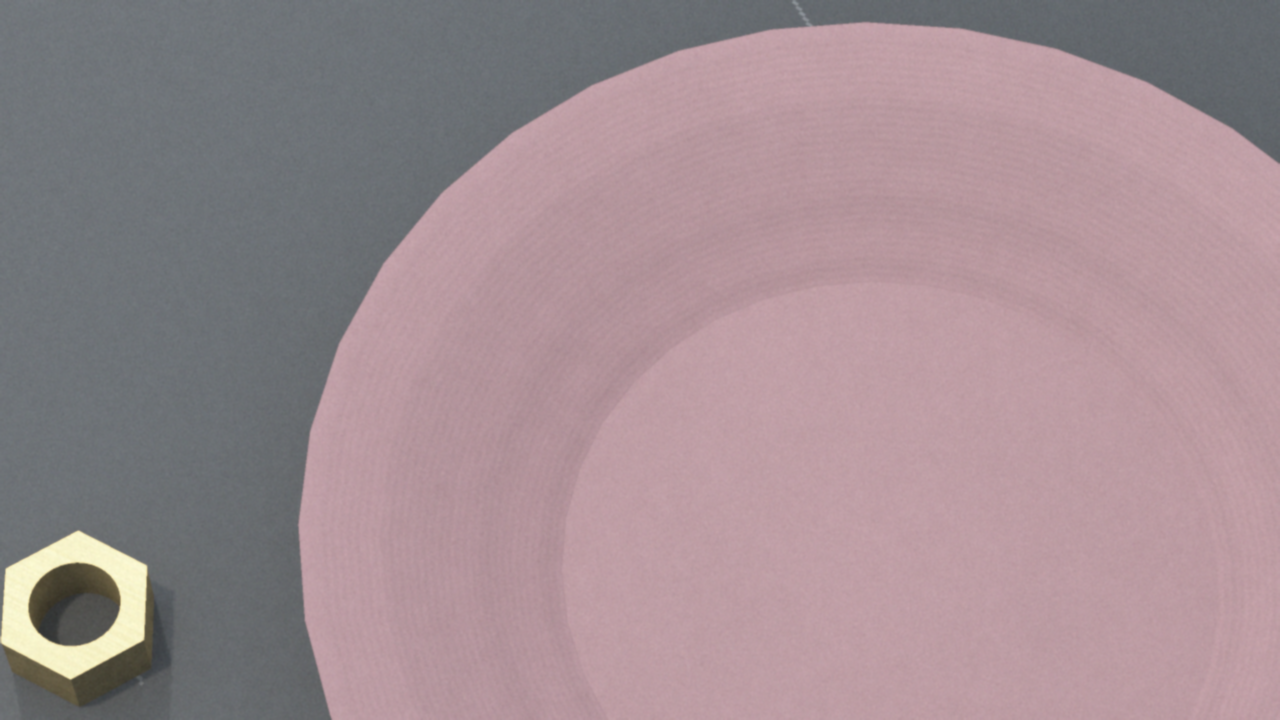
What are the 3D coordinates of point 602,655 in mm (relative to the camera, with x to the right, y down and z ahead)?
(-5, 41, 443)

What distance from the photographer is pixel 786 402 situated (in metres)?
0.463

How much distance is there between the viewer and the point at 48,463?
46.0cm

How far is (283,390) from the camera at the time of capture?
0.467m

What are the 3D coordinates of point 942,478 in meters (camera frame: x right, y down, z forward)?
(0.043, 0.017, 0.458)

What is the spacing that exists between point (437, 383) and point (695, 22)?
0.083 m

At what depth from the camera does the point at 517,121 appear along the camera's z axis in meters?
0.490

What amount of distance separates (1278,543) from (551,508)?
102 mm

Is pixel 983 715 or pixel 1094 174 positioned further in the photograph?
pixel 1094 174

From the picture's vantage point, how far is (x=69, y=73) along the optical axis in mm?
492

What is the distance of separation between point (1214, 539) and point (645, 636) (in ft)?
0.270

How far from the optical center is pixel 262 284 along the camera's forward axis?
1.559 ft

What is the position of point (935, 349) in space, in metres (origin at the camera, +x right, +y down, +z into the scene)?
(0.043, -0.002, 0.468)

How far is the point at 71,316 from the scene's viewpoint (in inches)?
18.57

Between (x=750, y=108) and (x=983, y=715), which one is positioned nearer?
(x=983, y=715)

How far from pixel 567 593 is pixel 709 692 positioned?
25 millimetres

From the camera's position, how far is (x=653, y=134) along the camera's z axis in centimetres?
47.1

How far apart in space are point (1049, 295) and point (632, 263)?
62 mm

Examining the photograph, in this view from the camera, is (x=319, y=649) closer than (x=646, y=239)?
Yes

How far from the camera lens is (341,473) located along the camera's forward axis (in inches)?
17.31
